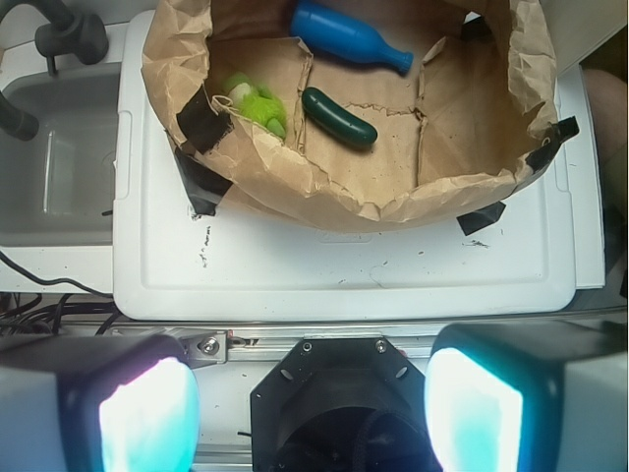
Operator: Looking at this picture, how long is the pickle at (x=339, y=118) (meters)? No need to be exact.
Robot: 0.07 m
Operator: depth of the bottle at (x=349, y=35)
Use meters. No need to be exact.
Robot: 0.27 m
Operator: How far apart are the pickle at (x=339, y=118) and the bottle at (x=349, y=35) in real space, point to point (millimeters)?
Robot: 73 mm
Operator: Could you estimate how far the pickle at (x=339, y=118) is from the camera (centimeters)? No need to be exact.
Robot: 28 cm
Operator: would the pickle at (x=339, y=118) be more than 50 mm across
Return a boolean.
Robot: False
